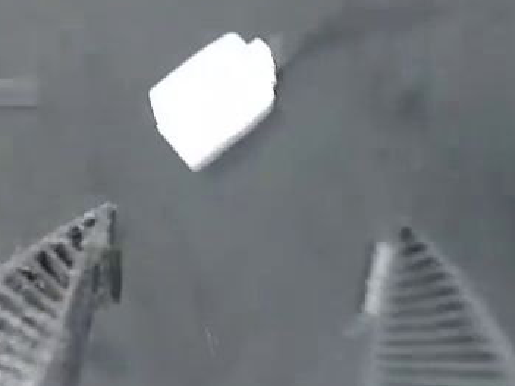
Would the lone white block go between two walls 30 mm apart? No
real length of the lone white block, in mm? Digits only. 61
